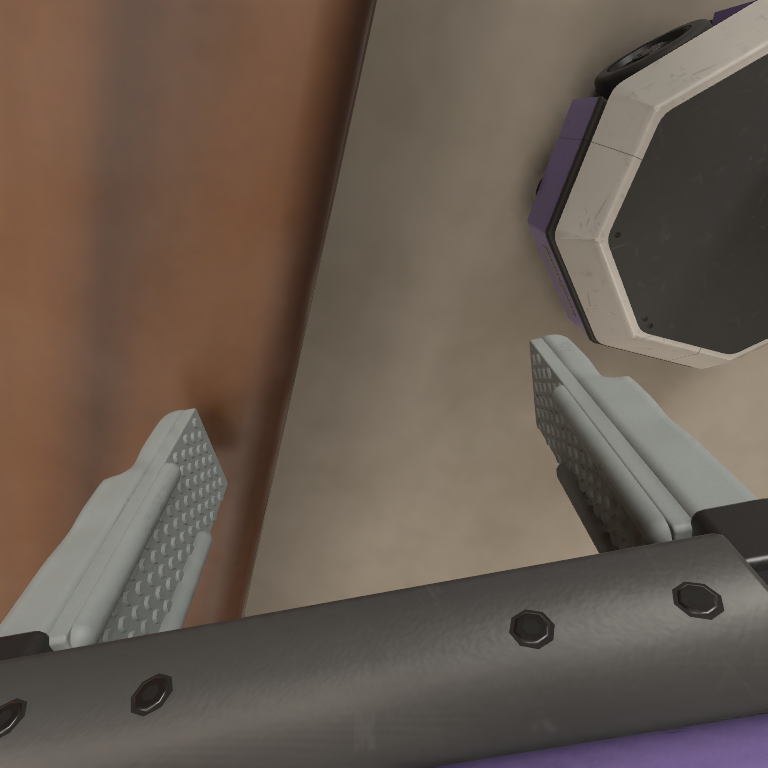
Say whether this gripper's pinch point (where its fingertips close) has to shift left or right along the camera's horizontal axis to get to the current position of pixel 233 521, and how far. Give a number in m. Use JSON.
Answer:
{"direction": "left", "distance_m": 0.048}

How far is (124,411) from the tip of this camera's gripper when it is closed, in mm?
75

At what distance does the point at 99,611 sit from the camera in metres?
0.089

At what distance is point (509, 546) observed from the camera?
133.9 centimetres

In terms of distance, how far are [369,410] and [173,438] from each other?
1007mm

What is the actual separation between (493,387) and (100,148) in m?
1.048

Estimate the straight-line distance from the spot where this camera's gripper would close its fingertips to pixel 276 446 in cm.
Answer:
4.4

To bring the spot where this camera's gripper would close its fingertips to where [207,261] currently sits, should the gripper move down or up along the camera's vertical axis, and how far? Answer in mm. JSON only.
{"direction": "up", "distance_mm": 42}

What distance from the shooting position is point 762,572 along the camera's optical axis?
6.8 cm

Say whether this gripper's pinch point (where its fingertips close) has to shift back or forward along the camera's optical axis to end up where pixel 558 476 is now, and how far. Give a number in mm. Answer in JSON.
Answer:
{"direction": "back", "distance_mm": 24}

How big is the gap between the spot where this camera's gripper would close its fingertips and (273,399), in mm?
32

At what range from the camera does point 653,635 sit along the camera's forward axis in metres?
0.054

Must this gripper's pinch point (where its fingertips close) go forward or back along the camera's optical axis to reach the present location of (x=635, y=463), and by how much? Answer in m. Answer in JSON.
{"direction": "back", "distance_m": 0.062}

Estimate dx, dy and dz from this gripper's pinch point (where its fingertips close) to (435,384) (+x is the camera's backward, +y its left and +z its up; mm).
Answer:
(-966, -114, 8)

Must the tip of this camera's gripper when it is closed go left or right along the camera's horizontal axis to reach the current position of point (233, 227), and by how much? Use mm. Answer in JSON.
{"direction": "left", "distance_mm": 35}

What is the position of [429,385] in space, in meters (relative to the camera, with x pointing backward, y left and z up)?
(-1.119, -0.097, -0.003)

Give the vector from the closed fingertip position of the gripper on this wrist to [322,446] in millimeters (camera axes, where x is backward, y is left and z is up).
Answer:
(-1025, 134, -131)

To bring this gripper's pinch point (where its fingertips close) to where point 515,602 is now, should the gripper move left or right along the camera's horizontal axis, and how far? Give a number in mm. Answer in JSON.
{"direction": "right", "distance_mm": 19}

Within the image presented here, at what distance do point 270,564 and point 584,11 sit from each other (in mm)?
1311

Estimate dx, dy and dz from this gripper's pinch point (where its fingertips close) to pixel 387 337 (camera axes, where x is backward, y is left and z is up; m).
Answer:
(-0.912, -0.011, 0.104)
